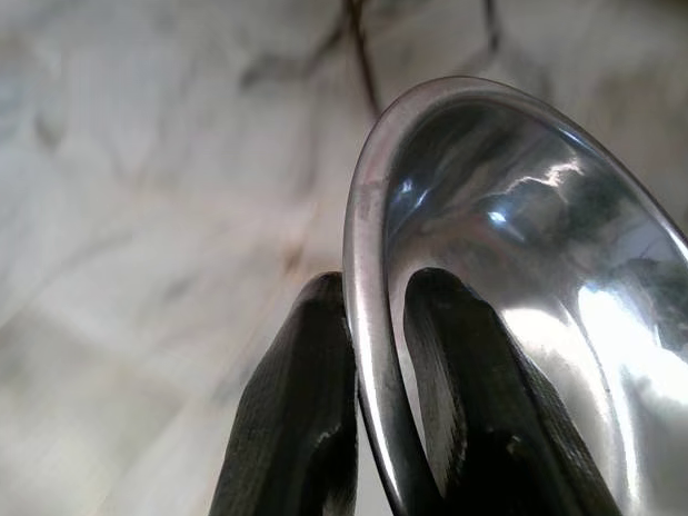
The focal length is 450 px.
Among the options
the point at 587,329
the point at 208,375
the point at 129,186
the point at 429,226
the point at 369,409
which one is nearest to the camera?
the point at 369,409

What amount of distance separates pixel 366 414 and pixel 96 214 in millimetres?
987

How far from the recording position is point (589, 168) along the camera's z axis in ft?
0.55

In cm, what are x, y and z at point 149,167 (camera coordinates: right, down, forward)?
(-42.0, -19.6, 98.1)

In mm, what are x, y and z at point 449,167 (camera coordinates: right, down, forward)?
(34, -29, 143)

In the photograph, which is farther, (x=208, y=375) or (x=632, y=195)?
(x=208, y=375)

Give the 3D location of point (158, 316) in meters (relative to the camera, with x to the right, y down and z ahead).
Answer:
(-0.335, 0.106, 0.823)

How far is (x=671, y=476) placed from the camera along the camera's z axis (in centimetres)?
14.9

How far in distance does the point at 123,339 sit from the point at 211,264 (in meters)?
0.20

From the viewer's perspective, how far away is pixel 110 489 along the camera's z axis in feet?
2.37

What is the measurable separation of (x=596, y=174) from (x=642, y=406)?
8.8 centimetres

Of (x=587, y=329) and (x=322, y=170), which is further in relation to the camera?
(x=322, y=170)

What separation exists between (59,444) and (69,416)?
1.74 inches

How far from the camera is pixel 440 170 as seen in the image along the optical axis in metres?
0.14

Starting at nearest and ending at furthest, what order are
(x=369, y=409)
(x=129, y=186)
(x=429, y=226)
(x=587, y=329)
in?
(x=369, y=409)
(x=429, y=226)
(x=587, y=329)
(x=129, y=186)

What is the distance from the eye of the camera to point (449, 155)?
13.9 cm

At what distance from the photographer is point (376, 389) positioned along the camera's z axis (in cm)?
6.9

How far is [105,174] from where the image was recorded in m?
0.96

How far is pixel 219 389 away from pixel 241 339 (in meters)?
0.09

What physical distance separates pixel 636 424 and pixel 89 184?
1.03 m

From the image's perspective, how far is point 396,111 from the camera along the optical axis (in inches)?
4.14

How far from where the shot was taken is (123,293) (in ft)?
2.75

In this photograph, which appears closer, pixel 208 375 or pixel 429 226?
pixel 429 226
